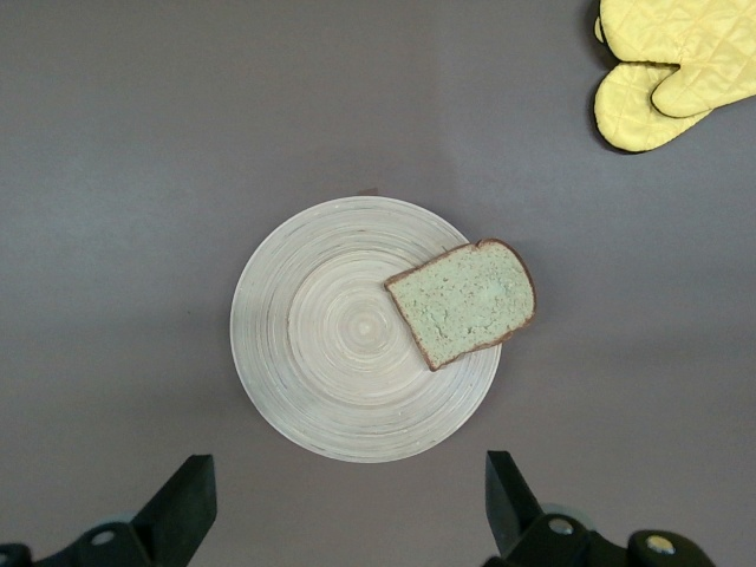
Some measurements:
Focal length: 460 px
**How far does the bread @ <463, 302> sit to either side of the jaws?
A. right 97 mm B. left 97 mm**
A.

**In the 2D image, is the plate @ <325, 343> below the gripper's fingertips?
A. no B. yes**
A.

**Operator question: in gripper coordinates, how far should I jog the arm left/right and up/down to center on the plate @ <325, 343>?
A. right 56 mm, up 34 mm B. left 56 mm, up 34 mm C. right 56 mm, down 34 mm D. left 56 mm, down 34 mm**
D.

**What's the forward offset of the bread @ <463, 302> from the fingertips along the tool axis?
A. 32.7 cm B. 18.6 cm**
A.

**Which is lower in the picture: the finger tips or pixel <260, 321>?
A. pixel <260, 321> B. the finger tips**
B.

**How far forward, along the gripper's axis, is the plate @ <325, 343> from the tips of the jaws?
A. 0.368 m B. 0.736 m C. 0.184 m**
A.

